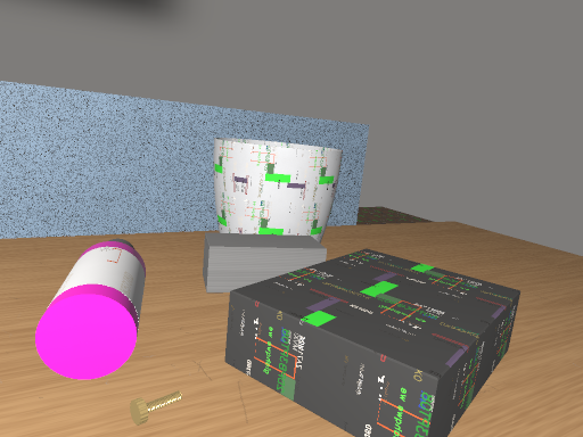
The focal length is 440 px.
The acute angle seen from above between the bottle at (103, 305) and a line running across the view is 75°.
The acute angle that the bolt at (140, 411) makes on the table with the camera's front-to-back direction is 45°.
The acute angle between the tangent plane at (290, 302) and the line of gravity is 90°.
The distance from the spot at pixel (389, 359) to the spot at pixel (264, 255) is 0.203 m.
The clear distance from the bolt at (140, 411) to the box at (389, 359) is 0.046 m.
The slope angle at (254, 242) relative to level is 1°.
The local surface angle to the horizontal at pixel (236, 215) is 80°.
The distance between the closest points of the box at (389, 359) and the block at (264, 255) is 0.031 m.
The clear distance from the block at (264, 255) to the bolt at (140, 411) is 0.156 m.
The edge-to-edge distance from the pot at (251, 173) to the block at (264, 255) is 0.020 m.
